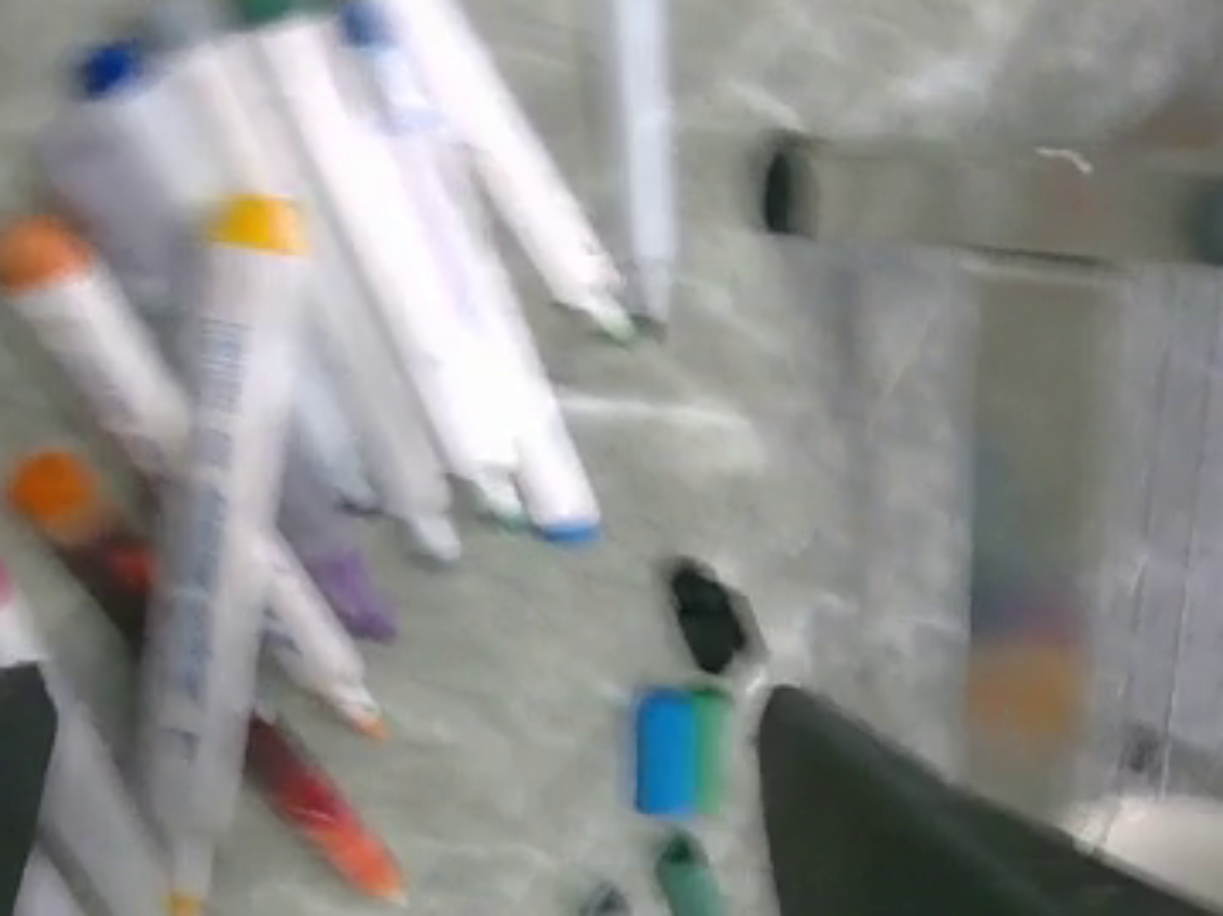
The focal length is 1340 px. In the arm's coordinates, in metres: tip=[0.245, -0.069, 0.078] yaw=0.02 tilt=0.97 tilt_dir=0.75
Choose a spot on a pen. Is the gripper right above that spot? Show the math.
Pen: at (56, 492)
Going straight down, the gripper lands at: (83, 576)
Offset right in the picture ~ -0.004 m
Offset up in the picture ~ 0.013 m
Picture right, in the arm's axes = (cos(yaw), sin(yaw)) = (cos(0.02), sin(0.02)) = (1.000, 0.020)
Picture up, in the arm's axes = (-sin(yaw), cos(yaw)) = (-0.020, 1.000)
Move = offset right * picture right + offset up * picture up = -0.004 * (1.000, 0.020) + 0.013 * (-0.020, 1.000) = (-0.004, 0.013) m
New position = tip + move = (0.245, -0.069) + (-0.004, 0.013) = (0.241, -0.056) m
Length of the move = sqrt((-0.004)**2 + 0.013**2) = 0.014 m
Lined up (within 0.02 m)? 0.014 < 0.02, so yes
